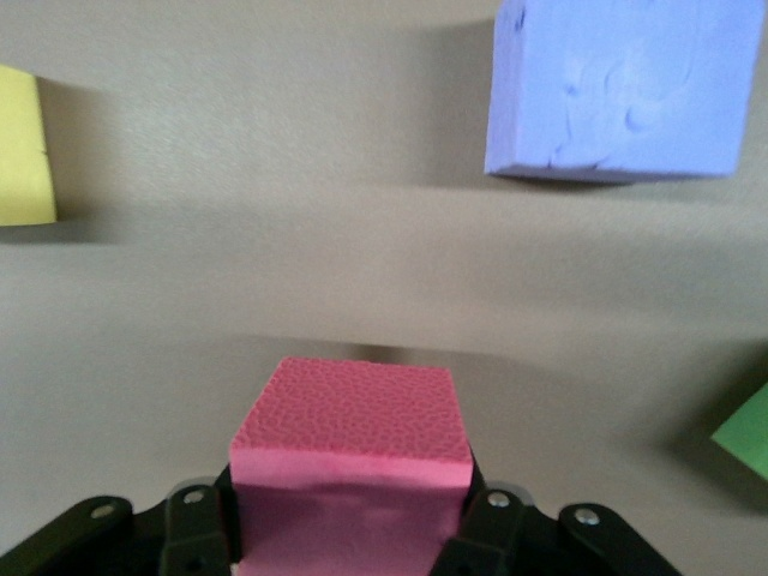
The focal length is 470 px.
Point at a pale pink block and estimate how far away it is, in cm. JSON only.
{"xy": [351, 456], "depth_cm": 11.1}
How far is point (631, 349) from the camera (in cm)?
19.9
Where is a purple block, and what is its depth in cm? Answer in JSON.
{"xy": [615, 90], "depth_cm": 12.5}
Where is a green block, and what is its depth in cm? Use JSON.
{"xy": [742, 435], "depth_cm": 19.1}
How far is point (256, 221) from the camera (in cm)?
20.2
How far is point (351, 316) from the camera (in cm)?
20.6
